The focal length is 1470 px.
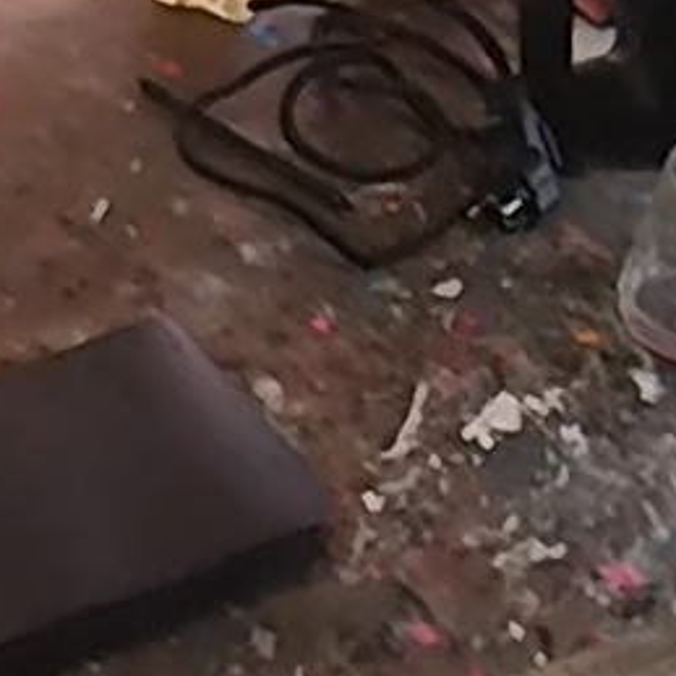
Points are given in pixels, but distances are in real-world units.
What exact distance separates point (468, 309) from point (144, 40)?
0.776ft

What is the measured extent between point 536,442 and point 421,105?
19.2 cm

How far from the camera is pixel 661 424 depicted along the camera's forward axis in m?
0.649

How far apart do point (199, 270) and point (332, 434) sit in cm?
10.5

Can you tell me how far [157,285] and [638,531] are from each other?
9.00 inches

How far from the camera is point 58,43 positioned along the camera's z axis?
76.2cm

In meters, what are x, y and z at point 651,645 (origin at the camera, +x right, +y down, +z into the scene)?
(0.107, 0.106, 0.526)

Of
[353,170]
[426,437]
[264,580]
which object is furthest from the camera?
[353,170]

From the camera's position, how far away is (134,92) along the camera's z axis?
744 mm

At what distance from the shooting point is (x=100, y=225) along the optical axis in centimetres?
67.5

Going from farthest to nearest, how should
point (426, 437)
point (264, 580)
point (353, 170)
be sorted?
point (353, 170) > point (426, 437) > point (264, 580)

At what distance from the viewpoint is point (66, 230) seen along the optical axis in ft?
2.193

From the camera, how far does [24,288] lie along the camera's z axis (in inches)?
25.22

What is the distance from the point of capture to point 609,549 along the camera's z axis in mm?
601

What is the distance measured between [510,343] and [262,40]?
240mm

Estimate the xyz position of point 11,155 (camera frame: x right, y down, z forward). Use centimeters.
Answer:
(-15.8, -8.9, 69.9)

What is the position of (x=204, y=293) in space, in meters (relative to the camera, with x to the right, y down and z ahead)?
(-0.060, -0.020, 0.657)

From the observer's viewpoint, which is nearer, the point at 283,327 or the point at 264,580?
the point at 264,580

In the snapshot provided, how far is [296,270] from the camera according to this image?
67.4cm

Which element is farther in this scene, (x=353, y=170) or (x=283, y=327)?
(x=353, y=170)

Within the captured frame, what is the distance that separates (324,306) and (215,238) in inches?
2.44

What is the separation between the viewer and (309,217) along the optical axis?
0.700 meters
